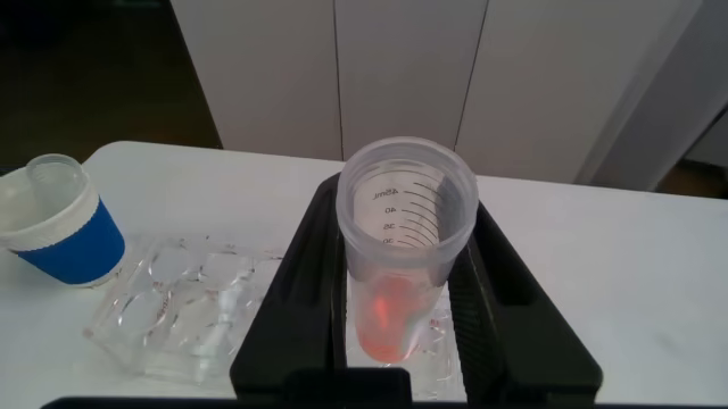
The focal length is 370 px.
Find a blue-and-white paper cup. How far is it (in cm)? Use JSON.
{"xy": [63, 222], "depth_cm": 26.5}
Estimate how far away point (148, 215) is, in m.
0.379
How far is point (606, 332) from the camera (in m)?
0.289
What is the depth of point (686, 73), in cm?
85.5
